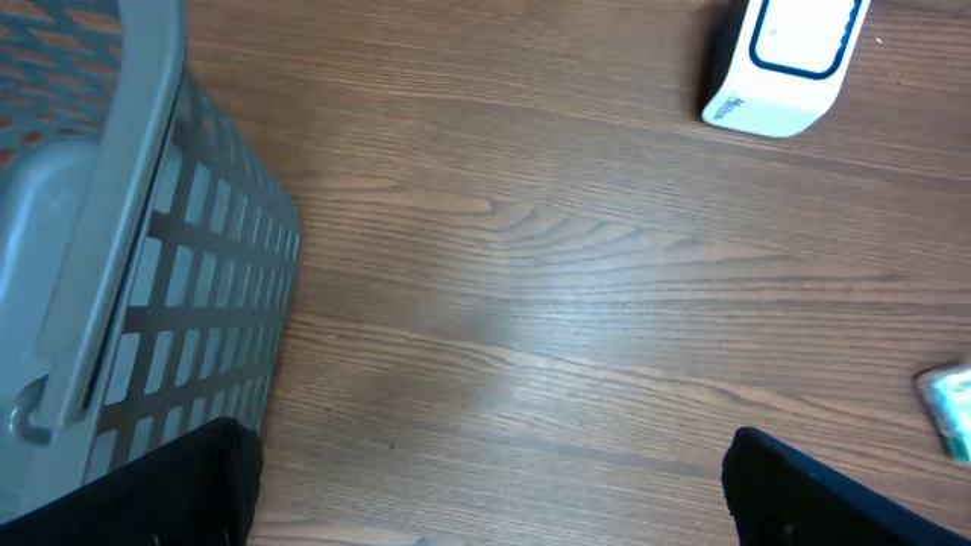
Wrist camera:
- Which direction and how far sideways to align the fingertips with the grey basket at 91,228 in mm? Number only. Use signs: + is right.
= -109
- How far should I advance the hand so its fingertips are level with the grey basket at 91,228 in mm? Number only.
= 55
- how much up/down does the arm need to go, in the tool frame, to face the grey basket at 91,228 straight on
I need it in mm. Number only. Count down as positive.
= -25
